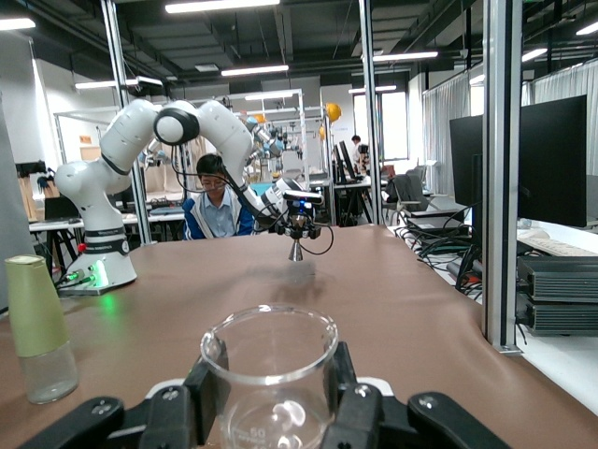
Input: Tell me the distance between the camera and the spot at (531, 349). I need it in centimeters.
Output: 63.3
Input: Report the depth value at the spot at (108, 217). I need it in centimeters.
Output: 109.9
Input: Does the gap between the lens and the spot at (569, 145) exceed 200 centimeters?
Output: no
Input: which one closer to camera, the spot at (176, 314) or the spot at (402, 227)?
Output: spot at (176, 314)
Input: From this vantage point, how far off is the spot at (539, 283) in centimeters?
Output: 66.5
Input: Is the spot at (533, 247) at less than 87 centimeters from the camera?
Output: no
